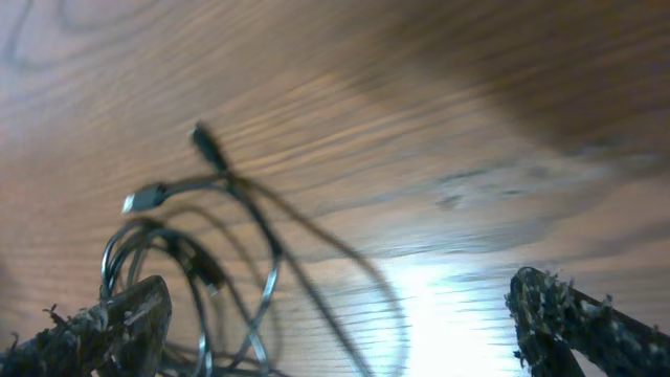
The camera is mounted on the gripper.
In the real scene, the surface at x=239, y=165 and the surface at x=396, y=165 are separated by 3.9in, point to point.
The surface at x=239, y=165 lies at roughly 8.4in from the camera.
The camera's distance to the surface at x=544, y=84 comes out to 5.5in.
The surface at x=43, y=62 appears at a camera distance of 11.3in.
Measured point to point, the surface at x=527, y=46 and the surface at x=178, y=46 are 7.9in apart.
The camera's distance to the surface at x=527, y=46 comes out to 5.5in.
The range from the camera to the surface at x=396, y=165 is 6.7in.
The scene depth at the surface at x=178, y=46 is 8.7in.
